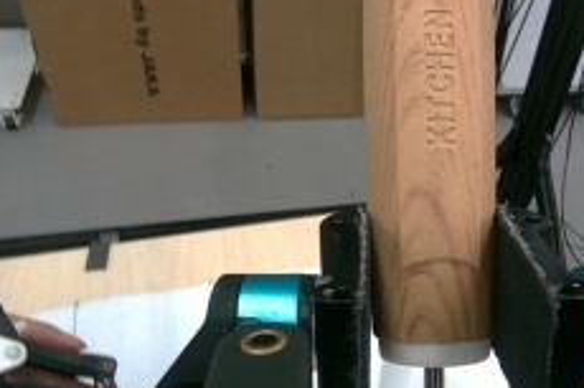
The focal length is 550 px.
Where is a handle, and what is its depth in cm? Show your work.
Pixel: (430, 133)
Edge pixels: (369, 148), (493, 148)
Span in pixels = 493 - 369 = 124 px
Physical span ~ 2.3 cm
Depth = focal length * physical span / span in pixels = 550 * 2.3 / 124 = 10.2 cm
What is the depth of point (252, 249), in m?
0.617
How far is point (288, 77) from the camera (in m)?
1.906
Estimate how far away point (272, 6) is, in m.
1.736
